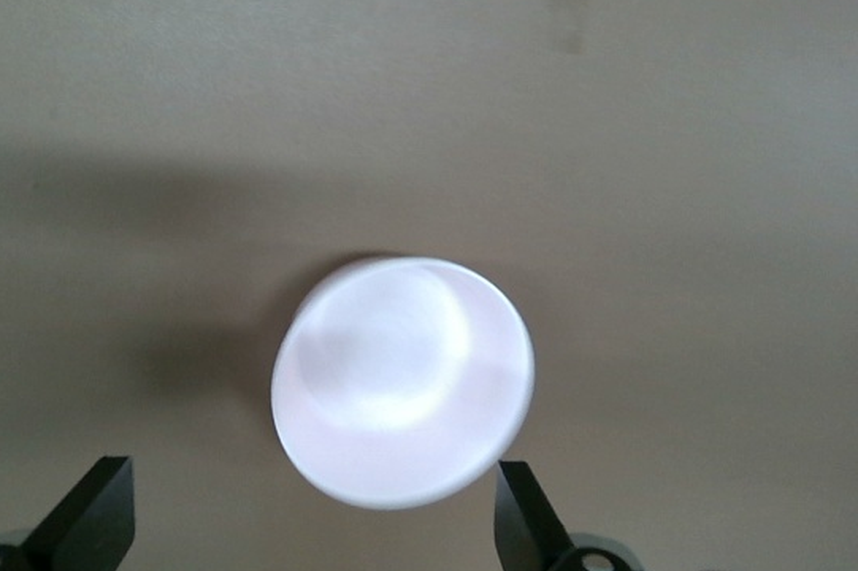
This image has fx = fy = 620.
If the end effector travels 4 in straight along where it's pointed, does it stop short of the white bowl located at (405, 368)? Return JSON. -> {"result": true}
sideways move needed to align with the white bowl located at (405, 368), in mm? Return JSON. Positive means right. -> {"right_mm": 34}
